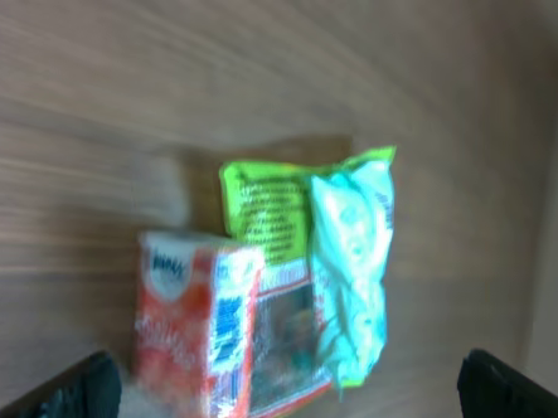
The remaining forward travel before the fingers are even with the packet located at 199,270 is 6 cm.
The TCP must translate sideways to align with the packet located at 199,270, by 3 cm to the left.
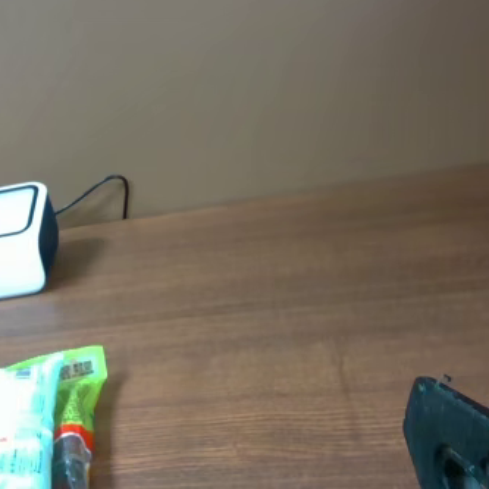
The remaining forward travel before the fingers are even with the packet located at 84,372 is 20 cm.
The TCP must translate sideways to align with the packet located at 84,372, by 7 cm to the left.
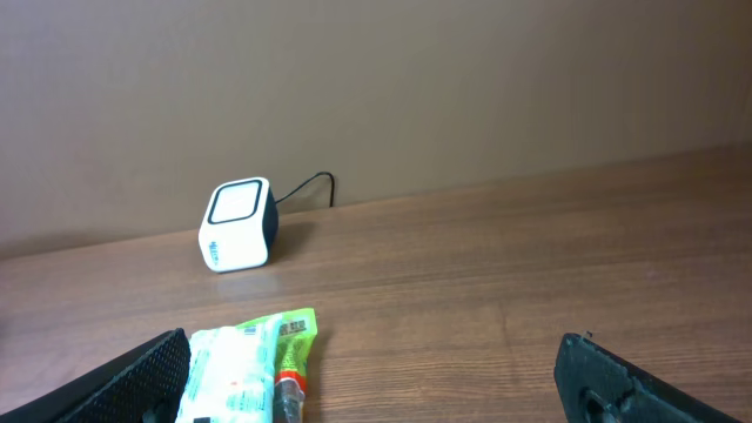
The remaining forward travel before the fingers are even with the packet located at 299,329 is 20 cm.
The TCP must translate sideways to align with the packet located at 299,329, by 7 cm to the left.
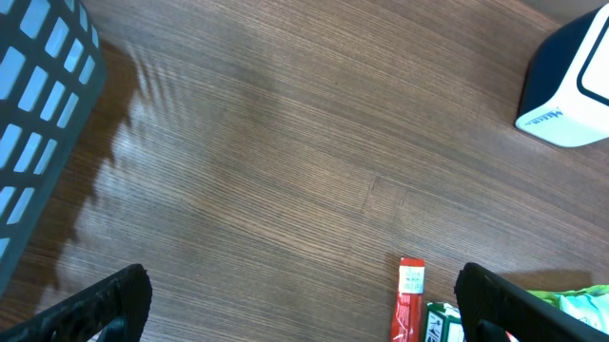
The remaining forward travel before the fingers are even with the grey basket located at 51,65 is 13 cm.
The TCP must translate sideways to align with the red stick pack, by 10 cm to the right.
